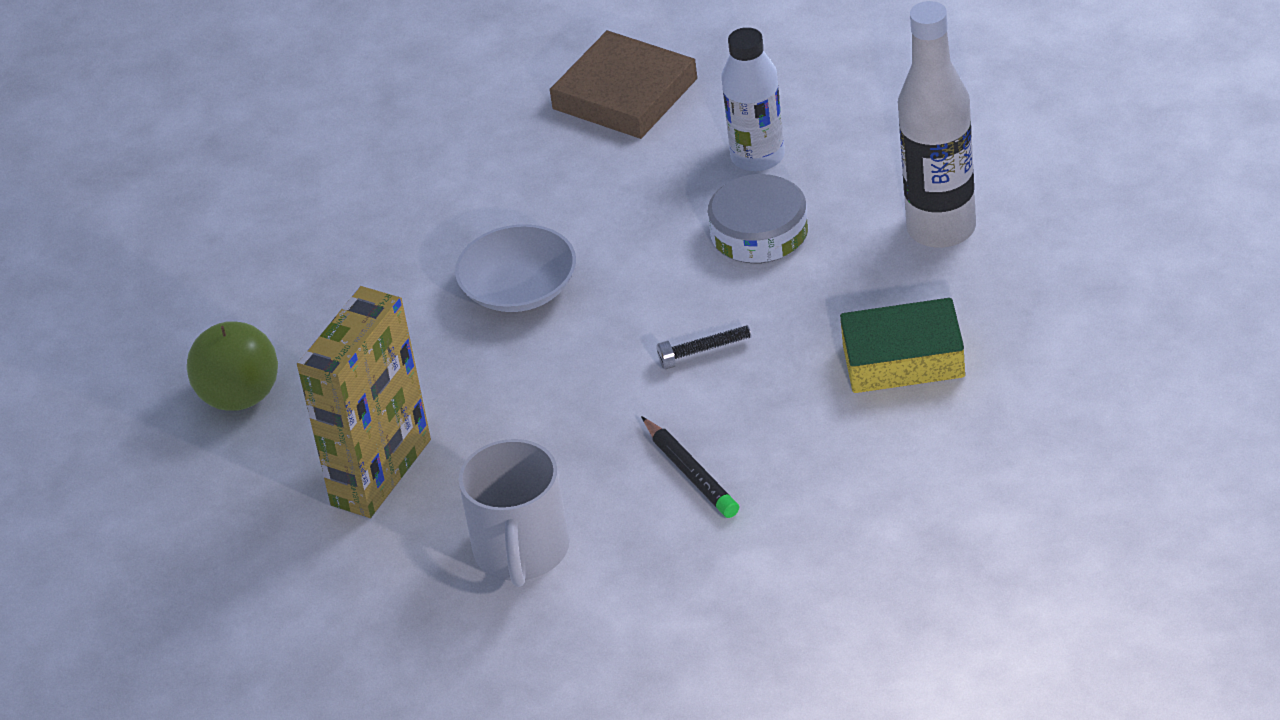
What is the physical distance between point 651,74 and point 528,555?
23.49 inches

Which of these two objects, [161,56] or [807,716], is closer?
[807,716]

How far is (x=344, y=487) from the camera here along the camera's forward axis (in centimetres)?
279.6

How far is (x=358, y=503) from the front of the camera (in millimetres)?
2802

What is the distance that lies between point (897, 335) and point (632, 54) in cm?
46.8

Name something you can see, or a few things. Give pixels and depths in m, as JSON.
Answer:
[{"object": "bottle", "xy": [935, 137], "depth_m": 2.888}, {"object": "box", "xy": [364, 401], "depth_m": 2.747}]

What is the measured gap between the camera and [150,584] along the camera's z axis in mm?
2781

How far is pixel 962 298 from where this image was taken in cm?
292.3

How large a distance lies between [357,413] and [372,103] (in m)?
0.53

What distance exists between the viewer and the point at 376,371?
2752mm

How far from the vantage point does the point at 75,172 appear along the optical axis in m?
3.17

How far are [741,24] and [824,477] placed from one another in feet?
1.96

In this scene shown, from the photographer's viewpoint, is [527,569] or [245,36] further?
[245,36]

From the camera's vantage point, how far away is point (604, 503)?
2793 mm

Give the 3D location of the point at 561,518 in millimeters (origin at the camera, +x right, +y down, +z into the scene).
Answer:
(-62, 125, 2733)

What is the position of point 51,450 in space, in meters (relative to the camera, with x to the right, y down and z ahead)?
(-0.492, 0.076, 2.906)

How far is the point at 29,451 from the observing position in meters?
2.91

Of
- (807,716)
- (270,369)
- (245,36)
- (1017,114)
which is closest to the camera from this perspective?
(807,716)
